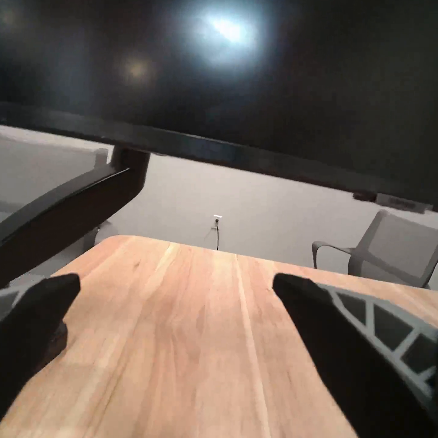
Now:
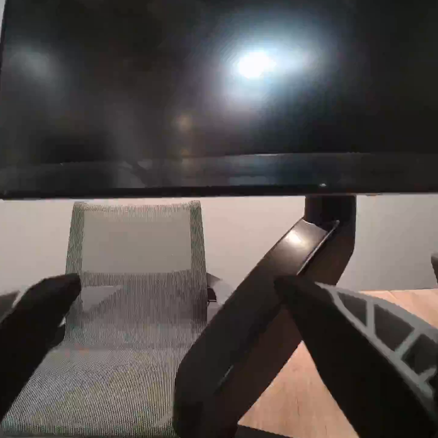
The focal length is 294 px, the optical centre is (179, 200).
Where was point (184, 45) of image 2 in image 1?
out of view
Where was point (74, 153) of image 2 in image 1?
out of view
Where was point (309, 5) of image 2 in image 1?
[23, 12]
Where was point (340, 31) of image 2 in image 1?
[34, 31]
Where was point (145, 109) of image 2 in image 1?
out of view
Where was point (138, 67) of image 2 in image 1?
out of view
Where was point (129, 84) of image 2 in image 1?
out of view
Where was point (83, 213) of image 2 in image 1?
out of view
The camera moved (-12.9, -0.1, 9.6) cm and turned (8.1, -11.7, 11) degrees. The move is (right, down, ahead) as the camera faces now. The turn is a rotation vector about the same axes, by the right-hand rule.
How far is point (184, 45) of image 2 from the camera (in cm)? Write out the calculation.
Same point in image 1: out of view, so can't triangulate
Depth ≈ 11.1 cm
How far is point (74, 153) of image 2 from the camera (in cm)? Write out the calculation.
Same point in image 1: out of view, so can't triangulate
Depth ≈ 11.9 cm
